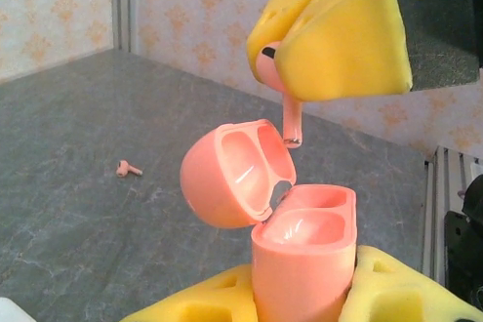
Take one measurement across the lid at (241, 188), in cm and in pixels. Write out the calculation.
Actual span ≈ 2.0 cm
Endpoints: (219, 127), (254, 222)
Apparent span = √((254 - 219)² + (222 - 127)²) = 101 px
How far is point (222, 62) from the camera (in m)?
0.84
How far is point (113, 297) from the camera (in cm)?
35.6
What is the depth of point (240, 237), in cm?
45.0
